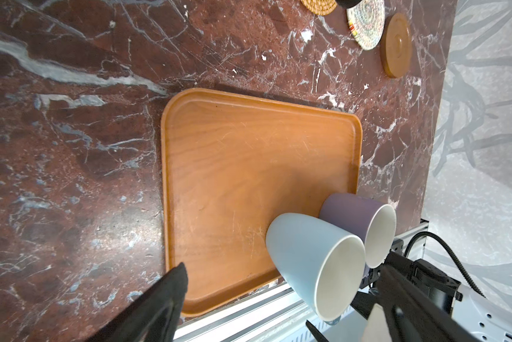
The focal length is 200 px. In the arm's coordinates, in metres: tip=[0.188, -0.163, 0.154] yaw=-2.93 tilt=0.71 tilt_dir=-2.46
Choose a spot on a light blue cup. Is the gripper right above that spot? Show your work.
Light blue cup: pixel (308, 257)
Where the gripper would land: (195, 198)
Offset right in the image ≈ 0.084 m
Offset up in the image ≈ -0.055 m
Image right, in the arm's axes = (cos(yaw), sin(yaw)) = (cos(-2.93), sin(-2.93)) = (-0.978, -0.210)
Image up, in the arm's axes = (-sin(yaw), cos(yaw)) = (0.210, -0.978)
Move = offset right × image right + offset up × image up = 0.084 × (-0.978, -0.210) + (-0.055) × (0.210, -0.978) = (-0.094, 0.036) m
New position = tip + move = (0.188, -0.163) + (-0.094, 0.036) = (0.094, -0.127) m
Length of the move = √((-0.094)² + 0.036²) = 0.101 m
Lined up (within 0.02 m)? 0.101 ≥ 0.02, so no
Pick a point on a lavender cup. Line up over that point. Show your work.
Lavender cup: pixel (352, 211)
Where the gripper would land: (195, 198)
Offset right in the image ≈ 0.195 m
Offset up in the image ≈ -0.043 m
Image right, in the arm's axes = (cos(yaw), sin(yaw)) = (cos(-2.93), sin(-2.93)) = (-0.978, -0.210)
Image up, in the arm's axes = (-sin(yaw), cos(yaw)) = (0.210, -0.978)
Move = offset right × image right + offset up × image up = 0.195 × (-0.978, -0.210) + (-0.043) × (0.210, -0.978) = (-0.200, 0.001) m
New position = tip + move = (0.188, -0.163) + (-0.200, 0.001) = (-0.012, -0.162) m
Length of the move = √((-0.200)² + 0.001²) = 0.200 m
Lined up before moving (within 0.02 m)? 0.200 ≥ 0.02, so no
